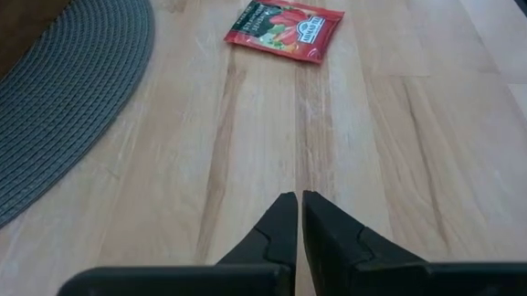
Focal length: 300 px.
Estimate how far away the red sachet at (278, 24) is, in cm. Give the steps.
Physical size ≈ 7.5 cm
Endpoints: (240, 15), (329, 38)
Size in the image = √((329 − 240)² + (38 − 15)²) = 92 px
Distance = focal length × physical size / size in the image = 300 × 7.5 / 92 = 24.5 cm
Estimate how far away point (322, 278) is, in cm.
8.1
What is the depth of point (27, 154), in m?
0.172
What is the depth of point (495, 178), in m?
0.158
